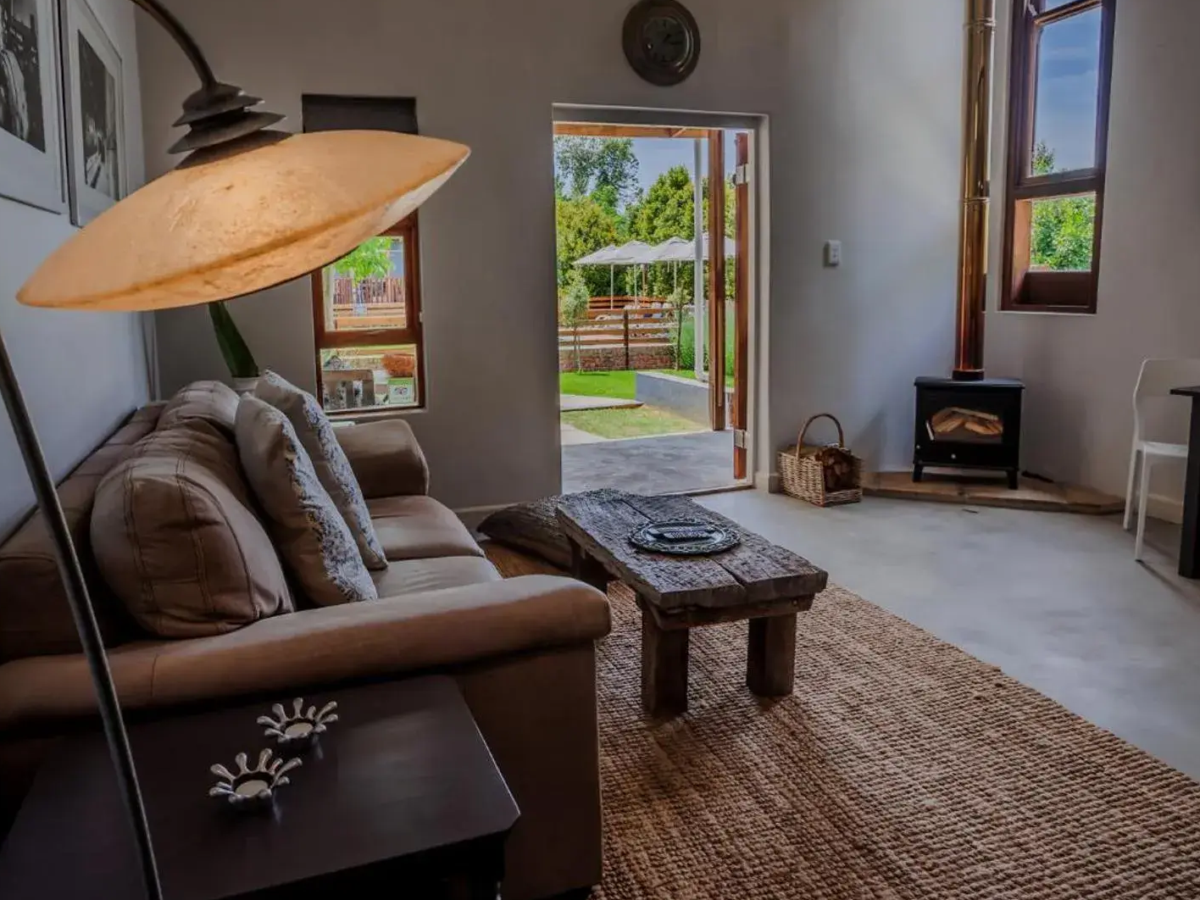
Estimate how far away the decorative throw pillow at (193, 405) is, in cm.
237.1
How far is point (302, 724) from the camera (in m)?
1.188
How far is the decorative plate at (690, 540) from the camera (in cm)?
247.5
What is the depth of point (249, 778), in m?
1.066
